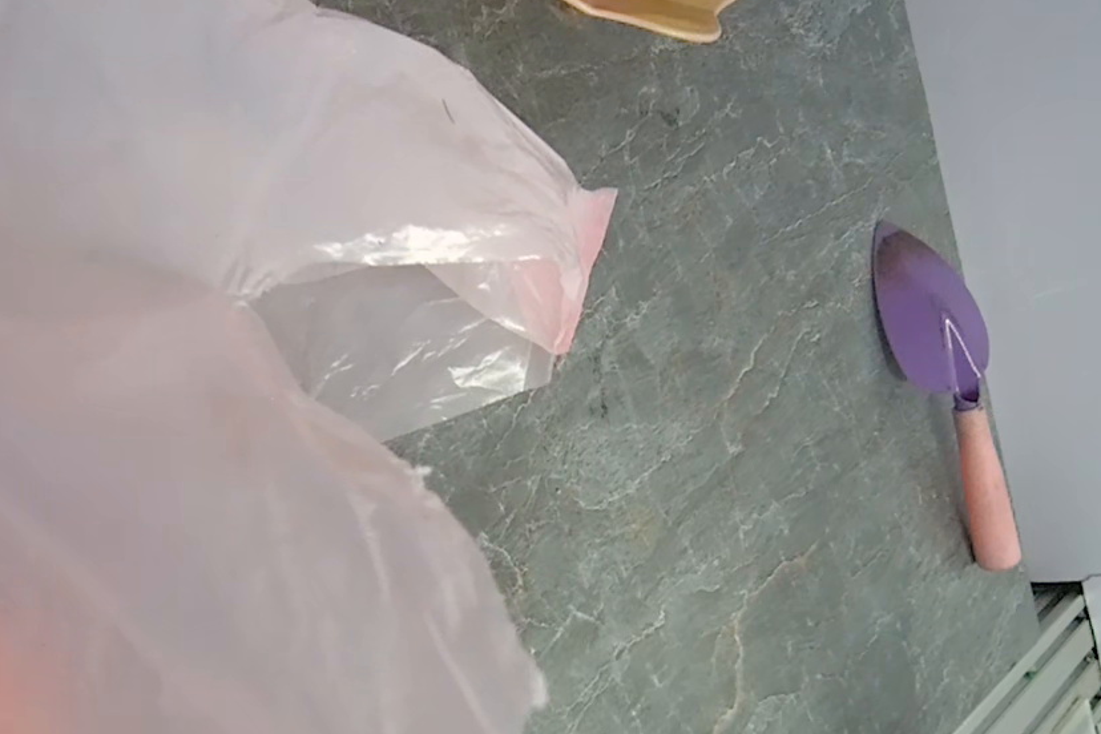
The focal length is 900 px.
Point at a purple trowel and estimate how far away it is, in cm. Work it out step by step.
Position in the image: (928, 310)
Opposite edges: (890, 224), (1017, 530)
Size in pixels = √((1017 − 890)² + (530 − 224)²) = 331 px
Real size ≈ 19.4 cm
Depth = focal length × real size / size in pixels = 900 × 19.4 / 331 = 52.7 cm
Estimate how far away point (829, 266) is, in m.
0.496
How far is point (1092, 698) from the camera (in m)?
0.653
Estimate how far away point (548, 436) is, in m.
0.363
